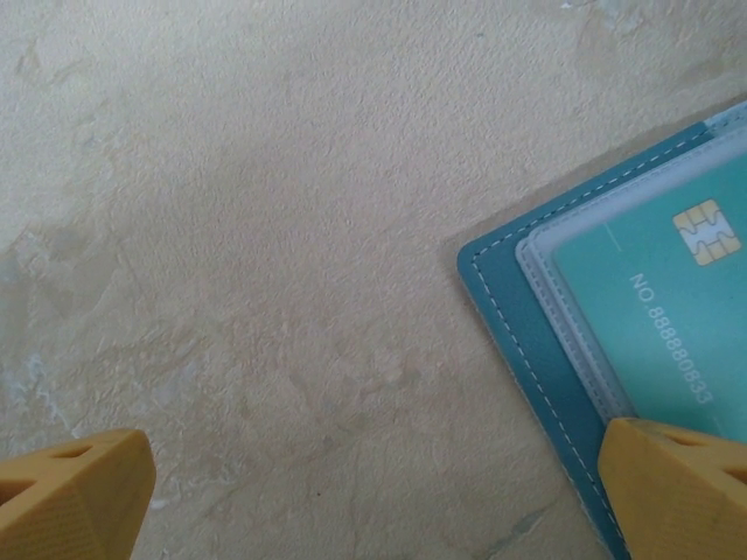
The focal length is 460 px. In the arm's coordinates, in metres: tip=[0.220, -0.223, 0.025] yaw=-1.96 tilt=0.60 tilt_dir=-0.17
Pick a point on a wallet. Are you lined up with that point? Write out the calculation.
Wallet: at (608, 294)
Where the gripper would land if lowered straight down: (380, 431)
Error right in the image: about 0.049 m
Error up in the image: about 0.031 m
Image right, in the arm's axes = (cos(yaw), sin(yaw)) = (cos(-1.96), sin(-1.96)) = (-0.379, -0.925)
Image up, in the arm's axes = (-sin(yaw), cos(yaw)) = (0.925, -0.379)
Move = error right * image right + error up * image up = 0.049 * (-0.379, -0.925) + 0.031 * (0.925, -0.379) = (0.010, -0.057) m
Goal = tip + move = (0.220, -0.223) + (0.010, -0.057) = (0.230, -0.280) m
Distance to move = sqrt(0.010^2 + (-0.057)^2) = 0.058 m
Lined up (within 0.02 m)? 0.058 >= 0.02, so no
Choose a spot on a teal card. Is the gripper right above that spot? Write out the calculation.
Teal card: at (655, 277)
Where the gripper would land if lowered straight down: (380, 431)
Error right in the image: about 0.059 m
Error up in the image: about 0.034 m
Image right, in the arm's axes = (cos(yaw), sin(yaw)) = (cos(-1.96), sin(-1.96)) = (-0.379, -0.925)
Image up, in the arm's axes = (-sin(yaw), cos(yaw)) = (0.925, -0.379)
Move = error right * image right + error up * image up = 0.059 * (-0.379, -0.925) + 0.034 * (0.925, -0.379) = (0.009, -0.067) m
Goal = tip + move = (0.220, -0.223) + (0.009, -0.067) = (0.229, -0.290) m
Distance to move = sqrt(0.009^2 + (-0.067)^2) = 0.068 m
Lined up (within 0.02 m)? 0.068 >= 0.02, so no
